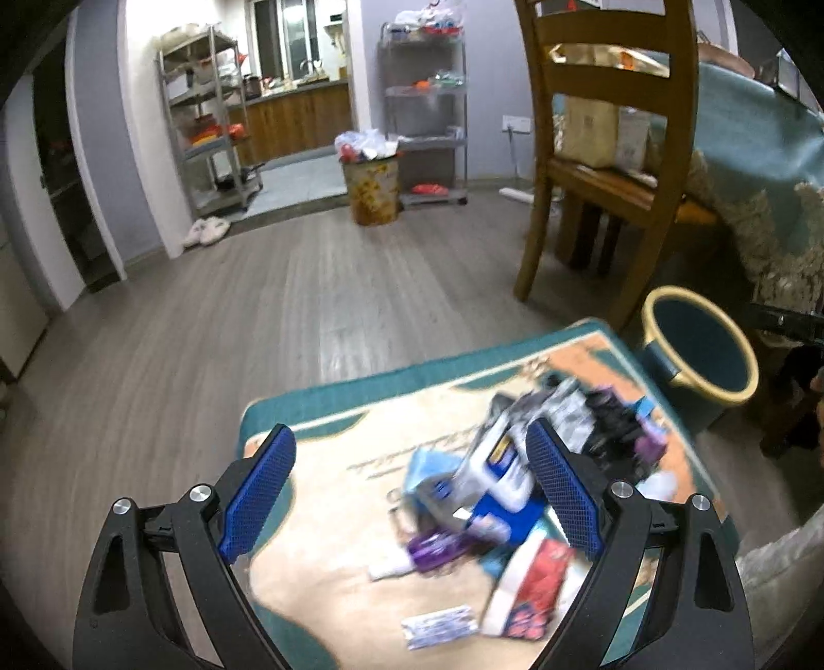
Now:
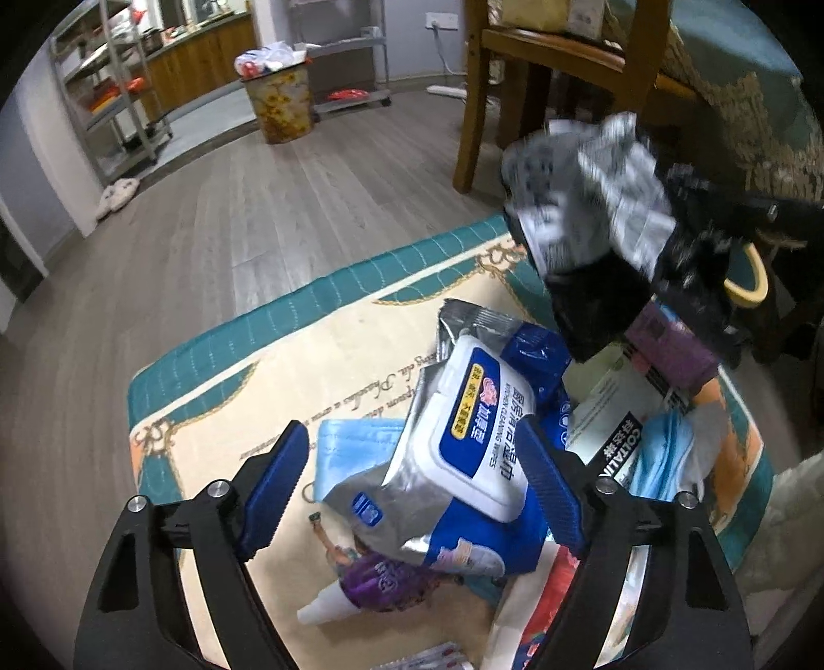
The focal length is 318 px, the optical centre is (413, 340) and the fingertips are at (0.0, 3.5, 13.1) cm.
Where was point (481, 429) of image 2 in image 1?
[506, 461]
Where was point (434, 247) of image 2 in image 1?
[493, 355]
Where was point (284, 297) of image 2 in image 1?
[388, 373]
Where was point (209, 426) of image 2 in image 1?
[327, 446]
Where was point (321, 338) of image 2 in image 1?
[414, 404]
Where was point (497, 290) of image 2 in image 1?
[530, 389]
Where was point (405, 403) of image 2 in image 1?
[462, 451]
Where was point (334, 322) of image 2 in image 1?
[423, 396]
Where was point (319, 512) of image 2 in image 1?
[396, 507]
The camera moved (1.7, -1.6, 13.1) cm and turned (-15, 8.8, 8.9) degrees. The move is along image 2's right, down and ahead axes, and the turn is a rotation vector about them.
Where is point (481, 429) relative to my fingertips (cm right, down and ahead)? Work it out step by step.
Same point in image 1: (506, 461)
Lens distortion: too large to triangulate
Estimated depth ≈ 13.1 cm
Right of the camera ≈ 2.9 cm
Down from the camera ≈ 3.9 cm
Offset = (right, down, depth) - fingertips = (2.9, 3.9, 13.1) - (0.0, 3.5, 13.1) = (2.9, 0.4, 0.0) cm
Between the fingers? maybe
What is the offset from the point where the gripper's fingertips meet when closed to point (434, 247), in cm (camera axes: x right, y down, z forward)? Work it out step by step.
Same point in image 1: (493, 355)
Lens distortion: too large to triangulate
Estimated depth ≈ 26.2 cm
Right of the camera ≈ 1.8 cm
Down from the camera ≈ -7.9 cm
Offset = (right, down, depth) - fingertips = (1.8, -7.9, 26.2) - (0.0, 3.5, 13.1) = (1.8, -11.4, 13.1) cm
Between the fingers? no
